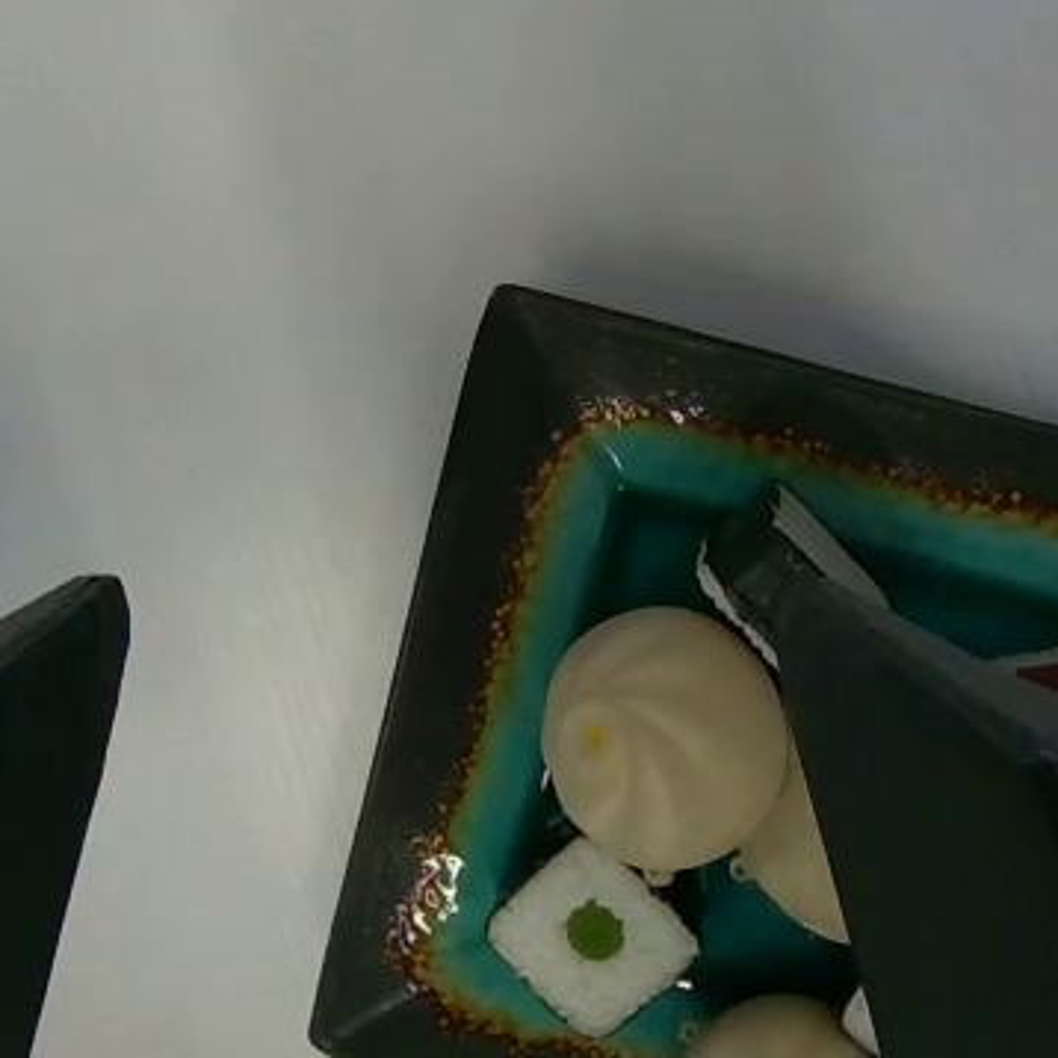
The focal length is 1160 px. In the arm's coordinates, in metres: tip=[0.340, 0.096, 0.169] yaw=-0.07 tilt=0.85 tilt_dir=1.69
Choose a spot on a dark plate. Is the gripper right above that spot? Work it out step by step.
Dark plate: at (610, 429)
Spot straight below the gripper: (580, 510)
Gap right in the picture ≈ 0.008 m
Gap up in the picture ≈ 0.021 m
Picture right, in the arm's axes = (cos(yaw), sin(yaw)) = (cos(-0.07), sin(-0.07)) = (0.998, -0.070)
Picture up, in the arm's axes = (-sin(yaw), cos(yaw)) = (0.070, 0.998)
Move = gap right * picture right + gap up * picture up = 0.008 * (0.998, -0.070) + 0.021 * (0.070, 0.998) = (0.009, 0.020) m
Goal = tip + move = (0.340, 0.096) + (0.009, 0.020) = (0.349, 0.116) m
Length of the move = sqrt(0.009^2 + 0.020^2) = 0.022 m
Lined up (within 0.02 m)? 0.022 >= 0.02, so no
